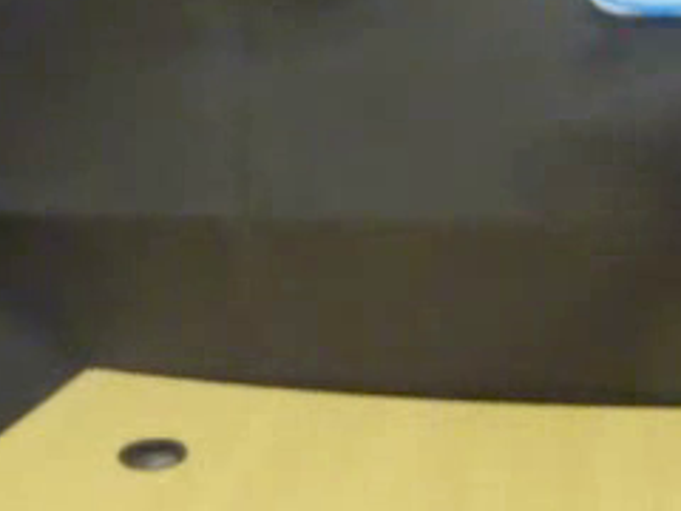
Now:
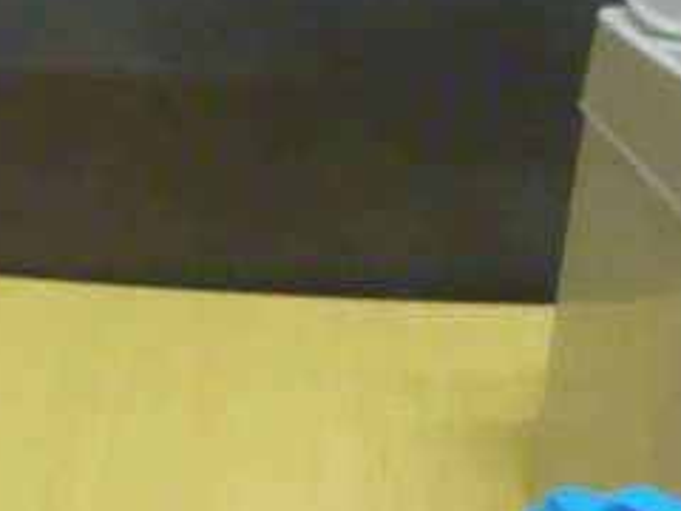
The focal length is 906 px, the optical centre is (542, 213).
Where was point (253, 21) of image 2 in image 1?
[593, 166]
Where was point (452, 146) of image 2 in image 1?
out of view
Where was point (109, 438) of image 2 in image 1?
out of view
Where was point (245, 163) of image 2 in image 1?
[589, 297]
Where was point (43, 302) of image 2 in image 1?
[395, 424]
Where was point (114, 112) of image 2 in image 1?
[467, 251]
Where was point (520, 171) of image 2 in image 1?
out of view
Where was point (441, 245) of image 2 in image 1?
out of view
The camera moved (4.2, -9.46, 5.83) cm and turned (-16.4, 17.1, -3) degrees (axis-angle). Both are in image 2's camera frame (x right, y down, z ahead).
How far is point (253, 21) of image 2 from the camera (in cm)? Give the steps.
In image 1: (593, 166)
Lens distortion: too large to triangulate
Estimated depth ≈ 60.9 cm
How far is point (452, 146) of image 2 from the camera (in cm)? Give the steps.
In image 1: out of view, so can't triangulate
Estimated depth ≈ 69.6 cm
